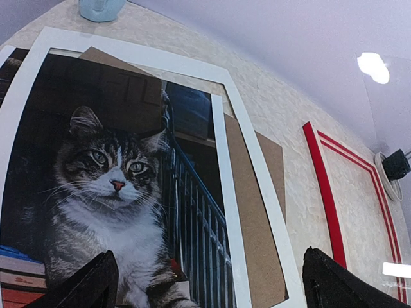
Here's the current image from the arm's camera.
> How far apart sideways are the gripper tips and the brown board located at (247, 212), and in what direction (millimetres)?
43 millimetres to the right or so.
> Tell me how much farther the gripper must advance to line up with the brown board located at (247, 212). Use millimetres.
118 millimetres in the pointing direction.
